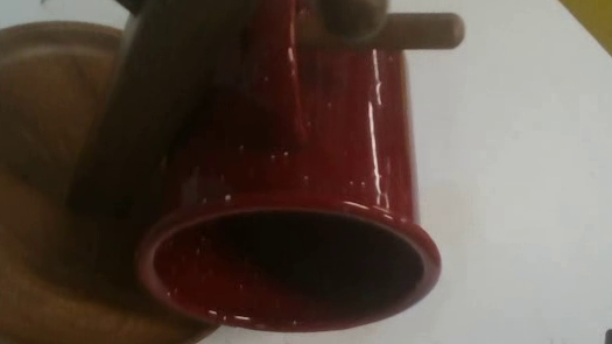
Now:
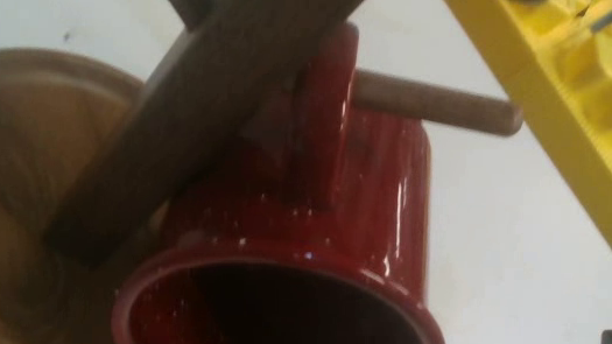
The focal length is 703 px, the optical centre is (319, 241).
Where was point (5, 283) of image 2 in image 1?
[47, 252]
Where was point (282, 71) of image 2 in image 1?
[226, 37]
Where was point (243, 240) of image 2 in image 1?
[228, 197]
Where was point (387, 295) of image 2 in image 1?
[373, 218]
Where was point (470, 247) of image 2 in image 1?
[480, 113]
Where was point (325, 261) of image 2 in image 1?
[308, 199]
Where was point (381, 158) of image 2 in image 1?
[347, 80]
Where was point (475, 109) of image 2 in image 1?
[414, 29]
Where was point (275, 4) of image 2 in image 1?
out of view
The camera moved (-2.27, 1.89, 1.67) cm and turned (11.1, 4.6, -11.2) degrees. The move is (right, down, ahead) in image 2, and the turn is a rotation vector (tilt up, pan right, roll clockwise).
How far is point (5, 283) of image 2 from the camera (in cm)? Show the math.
In image 1: (47, 252)
Lens distortion: small
Without the rotation = (47, 252) rotated by (-11.1, -4.6, 11.2) degrees = (-35, 330)
Parallax in y = 330 - 283 = 47 px
Pixels from centre = 330 - 241 = 89 px
Depth = (focal length · move down - pixels from centre · move ahead) / parallax = (703 · 1.89 - 89 · 1.67) / 47 = (1328.67 - 148.63) / 47 = 1180.04 / 47 = 25.1 cm
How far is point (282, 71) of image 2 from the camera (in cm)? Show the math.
In image 1: (226, 37)
Lens distortion: small
Without the rotation = (226, 37) rotated by (-11.1, -4.6, 11.2) degrees = (200, 157)
Parallax in y = 157 - 71 = 86 px
Pixels from centre = 157 - 241 = -84 px
Depth = (focal length · move down - pixels from centre · move ahead) / parallax = (703 · 1.89 - (-84) · 1.67) / 86 = (1328.67 - (-140.28)) / 86 = 1468.95 / 86 = 17.1 cm
